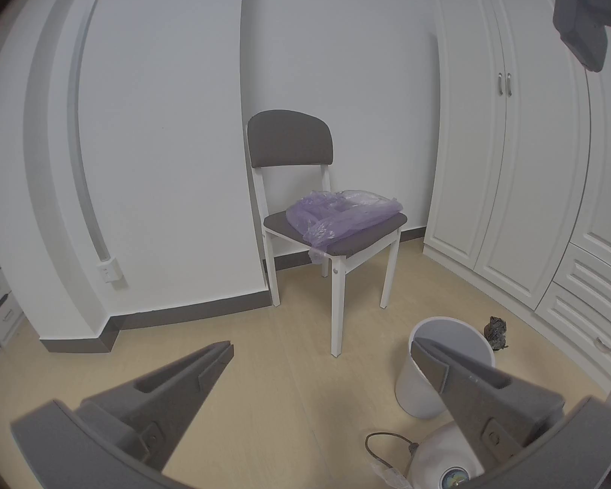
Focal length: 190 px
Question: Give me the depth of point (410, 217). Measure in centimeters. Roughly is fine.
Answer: I'd say 134cm.

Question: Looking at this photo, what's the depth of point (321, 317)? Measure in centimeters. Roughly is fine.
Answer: Approximately 80cm.

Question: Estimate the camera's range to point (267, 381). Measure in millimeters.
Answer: 543mm from the camera.

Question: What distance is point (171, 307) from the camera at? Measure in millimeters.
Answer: Maybe 740mm.

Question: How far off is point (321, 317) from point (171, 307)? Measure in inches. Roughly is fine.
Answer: About 26in apart.

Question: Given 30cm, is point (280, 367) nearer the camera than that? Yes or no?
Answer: no

